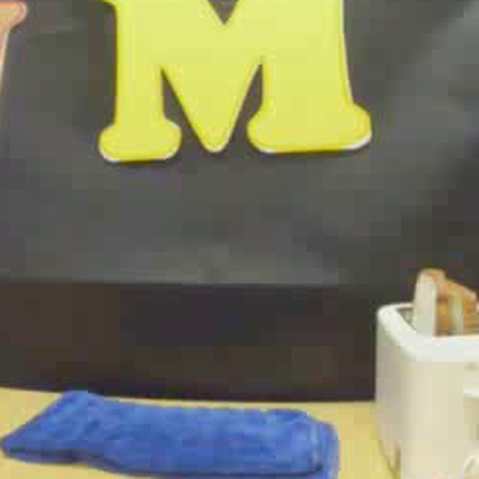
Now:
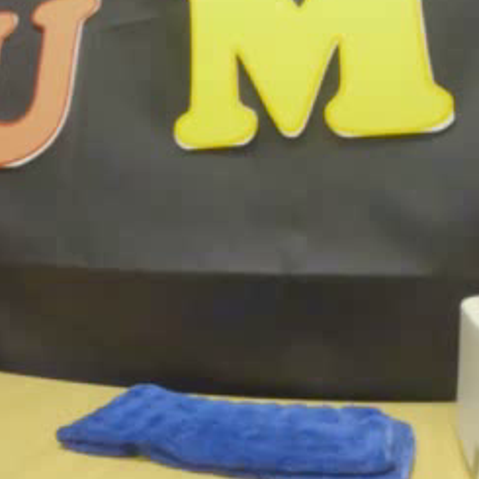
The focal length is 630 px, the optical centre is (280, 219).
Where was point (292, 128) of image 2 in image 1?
[215, 143]
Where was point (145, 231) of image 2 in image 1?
[70, 241]
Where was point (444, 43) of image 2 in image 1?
[364, 63]
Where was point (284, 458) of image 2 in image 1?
[217, 461]
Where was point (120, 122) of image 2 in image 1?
[44, 133]
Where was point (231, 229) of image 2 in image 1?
[154, 240]
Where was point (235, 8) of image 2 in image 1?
[161, 23]
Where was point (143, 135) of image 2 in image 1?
[68, 147]
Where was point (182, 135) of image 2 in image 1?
[107, 148]
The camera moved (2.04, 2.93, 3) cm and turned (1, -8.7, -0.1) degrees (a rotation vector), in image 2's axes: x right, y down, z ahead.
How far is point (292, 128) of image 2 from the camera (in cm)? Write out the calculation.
Match in image 1: (215, 143)
Lens distortion: too large to triangulate
Depth by eye ≈ 72.0 cm
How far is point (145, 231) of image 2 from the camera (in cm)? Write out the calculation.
Match in image 1: (70, 241)
Lens distortion: too large to triangulate
Depth by eye ≈ 78.1 cm
